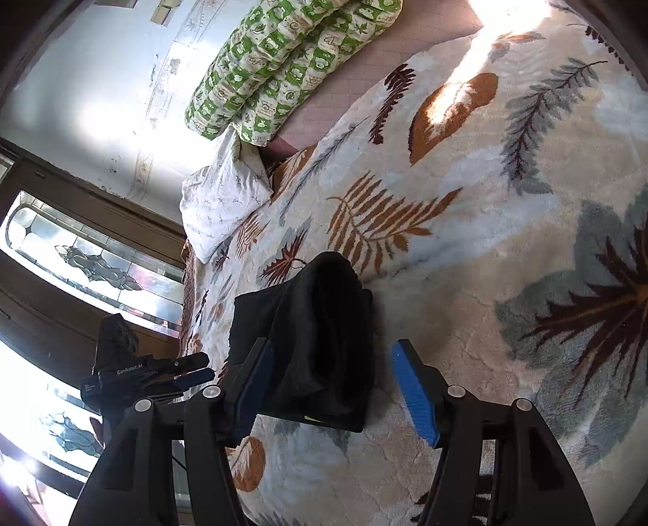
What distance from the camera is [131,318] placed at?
2.915ft

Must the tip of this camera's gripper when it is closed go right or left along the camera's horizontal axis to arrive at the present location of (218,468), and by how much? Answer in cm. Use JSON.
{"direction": "left", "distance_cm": 2.8}

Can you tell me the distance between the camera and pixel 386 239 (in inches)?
8.62

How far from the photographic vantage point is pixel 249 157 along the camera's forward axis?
1.774 ft

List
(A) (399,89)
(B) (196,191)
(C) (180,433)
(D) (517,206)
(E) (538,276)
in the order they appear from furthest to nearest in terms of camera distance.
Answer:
(B) (196,191)
(A) (399,89)
(D) (517,206)
(E) (538,276)
(C) (180,433)

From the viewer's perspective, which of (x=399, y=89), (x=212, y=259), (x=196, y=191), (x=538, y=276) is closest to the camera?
(x=538, y=276)

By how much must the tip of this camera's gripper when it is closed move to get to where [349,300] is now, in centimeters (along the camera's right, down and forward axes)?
(1.2, -2.1, 4.8)

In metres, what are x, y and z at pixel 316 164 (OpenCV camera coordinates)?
(-0.026, -0.214, 0.432)

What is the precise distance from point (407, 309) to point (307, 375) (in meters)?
0.09

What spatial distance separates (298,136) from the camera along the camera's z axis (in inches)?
19.82

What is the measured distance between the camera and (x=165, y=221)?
1.11 meters

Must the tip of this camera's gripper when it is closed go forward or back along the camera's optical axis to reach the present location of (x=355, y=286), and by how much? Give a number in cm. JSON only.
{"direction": "forward", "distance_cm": 5.3}

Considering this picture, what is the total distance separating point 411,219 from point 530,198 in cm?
10.6

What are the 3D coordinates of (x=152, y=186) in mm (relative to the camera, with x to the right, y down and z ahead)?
(-947, -488, 1004)

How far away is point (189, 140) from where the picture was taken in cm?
79.8

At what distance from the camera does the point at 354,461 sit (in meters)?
0.15

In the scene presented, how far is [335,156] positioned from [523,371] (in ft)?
1.28

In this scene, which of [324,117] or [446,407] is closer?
[446,407]

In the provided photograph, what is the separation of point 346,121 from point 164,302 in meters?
1.14

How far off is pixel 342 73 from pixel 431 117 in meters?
0.26

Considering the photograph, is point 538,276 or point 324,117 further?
point 324,117

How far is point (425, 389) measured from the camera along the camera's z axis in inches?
3.02

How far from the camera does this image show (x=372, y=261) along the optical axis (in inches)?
8.82

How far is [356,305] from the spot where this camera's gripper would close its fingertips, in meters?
0.06

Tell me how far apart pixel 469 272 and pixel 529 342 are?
0.206 ft

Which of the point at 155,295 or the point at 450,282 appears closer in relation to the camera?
the point at 450,282

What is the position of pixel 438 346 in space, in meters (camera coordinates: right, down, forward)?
(0.069, 0.044, 0.146)
